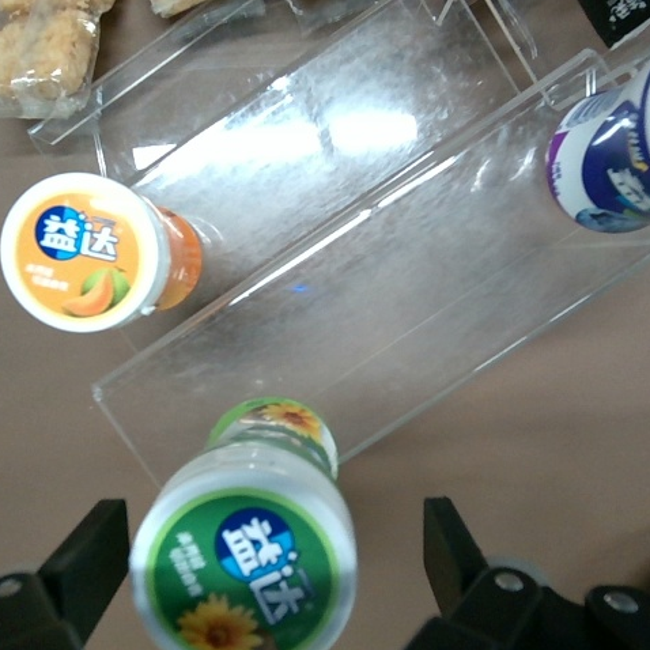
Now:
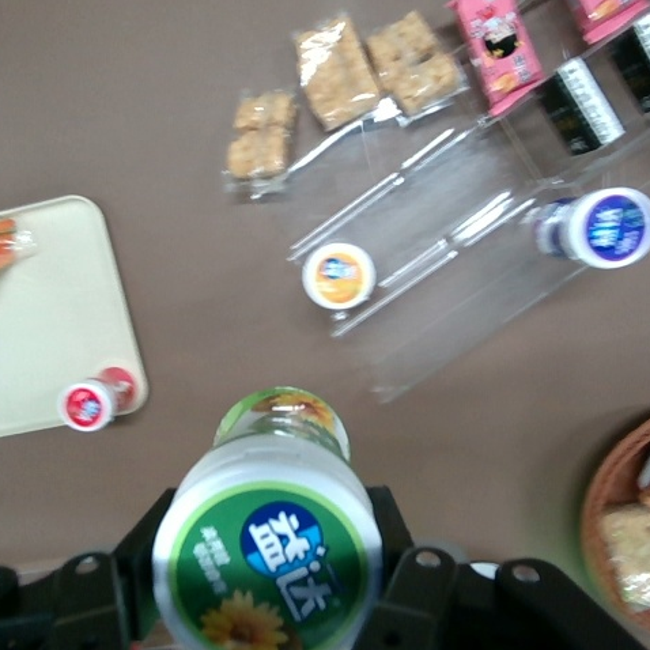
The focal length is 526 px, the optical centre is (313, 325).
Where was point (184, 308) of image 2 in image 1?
out of view
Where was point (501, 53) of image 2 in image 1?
out of view
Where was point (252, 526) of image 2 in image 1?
moved
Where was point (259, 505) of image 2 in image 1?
moved
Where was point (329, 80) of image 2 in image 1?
out of view
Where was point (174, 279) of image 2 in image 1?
out of view
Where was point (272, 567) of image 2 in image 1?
moved
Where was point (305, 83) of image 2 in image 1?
out of view
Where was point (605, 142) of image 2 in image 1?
out of view
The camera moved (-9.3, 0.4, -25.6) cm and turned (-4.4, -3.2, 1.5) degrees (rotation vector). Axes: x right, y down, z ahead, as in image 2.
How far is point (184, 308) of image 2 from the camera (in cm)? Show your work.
Same point in image 1: out of view, so can't triangulate
Depth by eye ≈ 62.7 cm
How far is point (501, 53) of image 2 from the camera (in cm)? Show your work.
Same point in image 1: out of view, so can't triangulate
Depth by eye ≈ 49.5 cm
